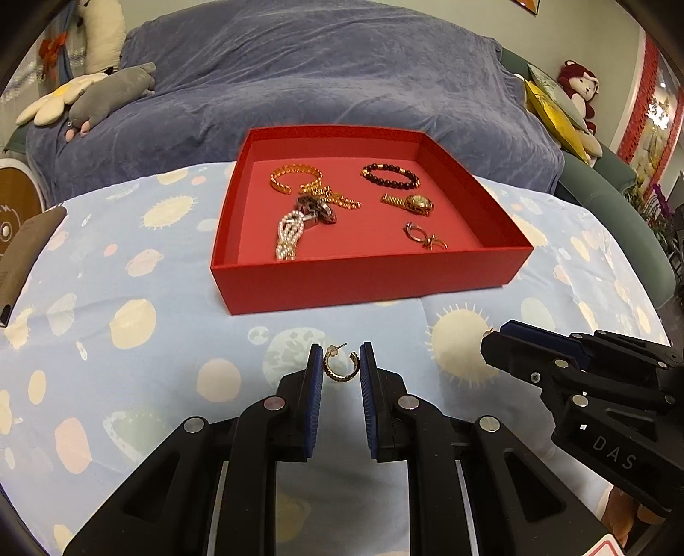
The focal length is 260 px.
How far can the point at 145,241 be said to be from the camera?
0.202 metres

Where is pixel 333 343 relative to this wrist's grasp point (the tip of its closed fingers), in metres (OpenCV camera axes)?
(-0.007, 0.001, 0.037)

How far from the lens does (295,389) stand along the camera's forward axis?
0.089m

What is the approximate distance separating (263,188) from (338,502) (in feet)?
0.944

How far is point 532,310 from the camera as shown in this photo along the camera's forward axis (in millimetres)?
205

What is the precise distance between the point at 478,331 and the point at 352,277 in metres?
0.109

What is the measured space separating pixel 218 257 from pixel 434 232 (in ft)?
0.652

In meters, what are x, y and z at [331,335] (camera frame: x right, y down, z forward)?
(-0.008, 0.031, 0.171)

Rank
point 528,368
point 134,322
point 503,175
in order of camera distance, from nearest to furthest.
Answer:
point 528,368 < point 134,322 < point 503,175

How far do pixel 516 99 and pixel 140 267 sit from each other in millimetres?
1620

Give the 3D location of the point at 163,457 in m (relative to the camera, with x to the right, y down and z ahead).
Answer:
(-0.050, 0.047, 0.049)

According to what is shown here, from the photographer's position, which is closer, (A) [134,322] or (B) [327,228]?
(A) [134,322]

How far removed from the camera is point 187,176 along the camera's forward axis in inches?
10.94

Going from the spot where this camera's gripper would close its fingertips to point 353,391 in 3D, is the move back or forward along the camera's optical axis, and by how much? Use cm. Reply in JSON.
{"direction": "forward", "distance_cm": 1.9}

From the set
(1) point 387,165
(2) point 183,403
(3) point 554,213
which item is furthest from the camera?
(3) point 554,213

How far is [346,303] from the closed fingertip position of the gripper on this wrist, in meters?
0.059

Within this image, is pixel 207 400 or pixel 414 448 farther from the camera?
pixel 207 400

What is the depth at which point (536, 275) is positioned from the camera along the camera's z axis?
237 mm

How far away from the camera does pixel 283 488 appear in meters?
0.108

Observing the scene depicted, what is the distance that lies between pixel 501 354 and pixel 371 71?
3.703 ft

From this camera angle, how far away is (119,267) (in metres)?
0.179

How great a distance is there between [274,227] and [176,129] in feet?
2.141

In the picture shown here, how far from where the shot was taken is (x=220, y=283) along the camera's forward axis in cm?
14.2

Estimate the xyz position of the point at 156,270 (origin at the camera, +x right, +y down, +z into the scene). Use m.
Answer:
(-0.158, -0.014, 0.183)

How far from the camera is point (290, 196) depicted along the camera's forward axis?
263mm

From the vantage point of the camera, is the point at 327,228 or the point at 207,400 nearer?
the point at 207,400

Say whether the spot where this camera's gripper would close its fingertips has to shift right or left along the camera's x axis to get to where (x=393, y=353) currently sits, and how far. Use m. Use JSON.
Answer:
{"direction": "right", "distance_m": 0.032}
